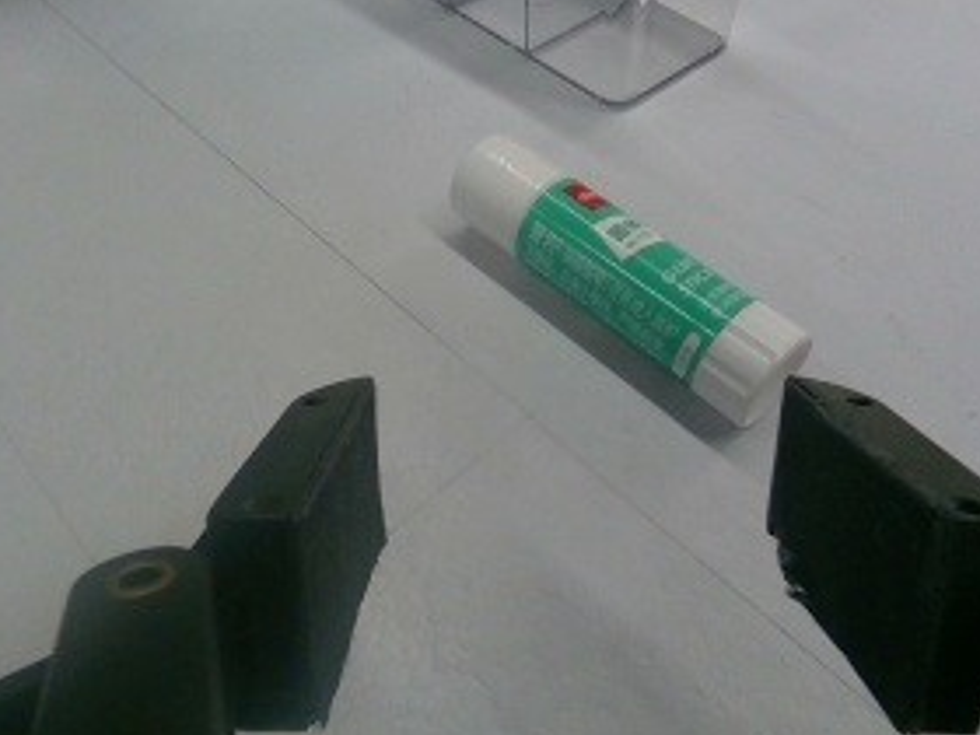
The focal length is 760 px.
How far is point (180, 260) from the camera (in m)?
0.210
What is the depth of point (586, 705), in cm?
14.4
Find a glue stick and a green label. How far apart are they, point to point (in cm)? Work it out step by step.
Glue stick: pixel (705, 330), depth ~ 16.5 cm
Green label: pixel (621, 271), depth ~ 17.4 cm
Offset across the image ~ 2.2 cm
Depth offset = 17.4 - 16.5 = 0.9 cm
Distance = sqrt(offset across the image**2 + depth offset**2) = sqrt(2.2**2 + 0.9**2) = 2.4 cm
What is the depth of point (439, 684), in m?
0.147
